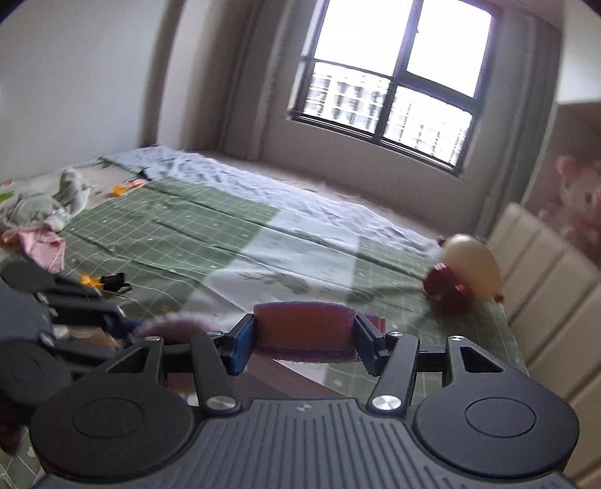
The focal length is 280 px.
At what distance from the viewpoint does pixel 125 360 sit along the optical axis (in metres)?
0.070

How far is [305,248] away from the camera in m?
0.815

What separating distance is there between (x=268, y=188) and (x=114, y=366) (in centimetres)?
119.7

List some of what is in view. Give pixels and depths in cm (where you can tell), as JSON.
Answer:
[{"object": "headboard", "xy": [545, 270]}, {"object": "red sponge block", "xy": [304, 324], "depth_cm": 12.0}, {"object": "yellow toy", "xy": [470, 270], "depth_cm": 65.5}]

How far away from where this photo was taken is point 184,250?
659mm

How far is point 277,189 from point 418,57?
153.2cm

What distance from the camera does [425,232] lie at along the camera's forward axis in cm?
155.6

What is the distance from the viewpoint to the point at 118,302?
434 millimetres

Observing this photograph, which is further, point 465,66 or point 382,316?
point 465,66

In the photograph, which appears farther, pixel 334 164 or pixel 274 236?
pixel 334 164

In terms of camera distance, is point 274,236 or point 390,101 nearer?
point 274,236

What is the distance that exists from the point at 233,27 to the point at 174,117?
3.063ft

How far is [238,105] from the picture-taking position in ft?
6.375

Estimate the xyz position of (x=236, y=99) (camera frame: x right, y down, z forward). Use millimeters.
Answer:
(-526, -1223, 1924)

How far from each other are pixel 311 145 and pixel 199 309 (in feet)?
5.871

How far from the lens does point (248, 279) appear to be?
0.600 metres

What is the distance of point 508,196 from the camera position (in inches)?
58.57

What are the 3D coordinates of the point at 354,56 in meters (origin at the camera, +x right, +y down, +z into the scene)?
(0.384, -1.495, 1.708)
